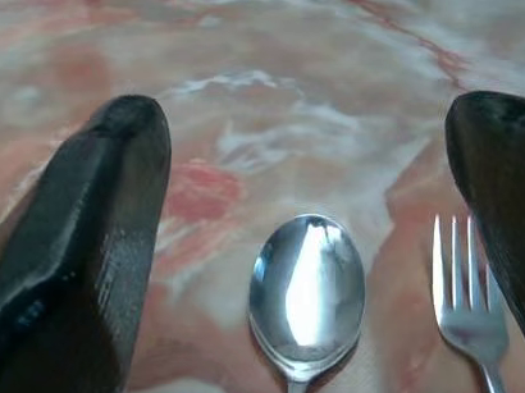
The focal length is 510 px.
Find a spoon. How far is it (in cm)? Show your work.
Location: (305, 297)
Opposite edges: (249, 316), (361, 316)
Span in the image = 361 - 249 = 112 px
Physical span ≈ 3.6 cm
Depth = focal length × physical span / span in the image = 510 × 3.6 / 112 = 16.4 cm
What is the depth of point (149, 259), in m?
0.09
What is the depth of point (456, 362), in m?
0.15
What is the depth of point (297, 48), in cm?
34.7
